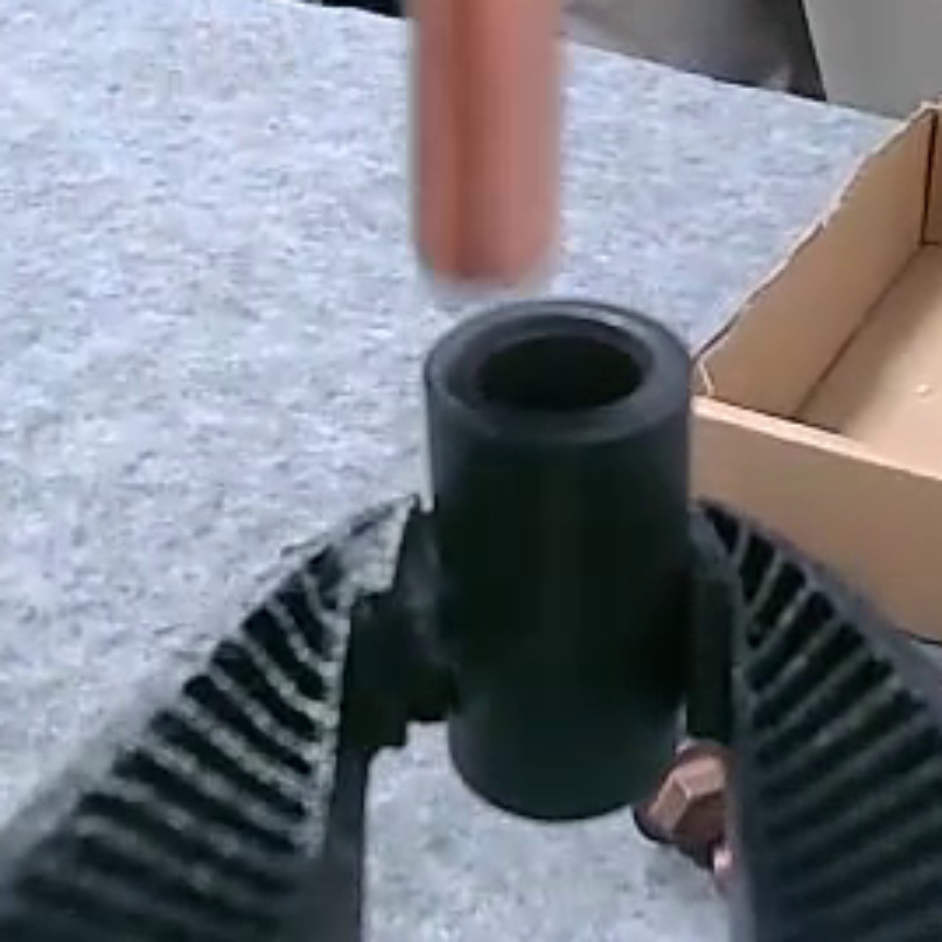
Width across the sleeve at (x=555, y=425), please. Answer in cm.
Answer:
1.9 centimetres
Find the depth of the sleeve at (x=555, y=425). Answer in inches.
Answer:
4.4 inches
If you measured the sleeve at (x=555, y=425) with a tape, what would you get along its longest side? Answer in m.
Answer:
0.042 metres
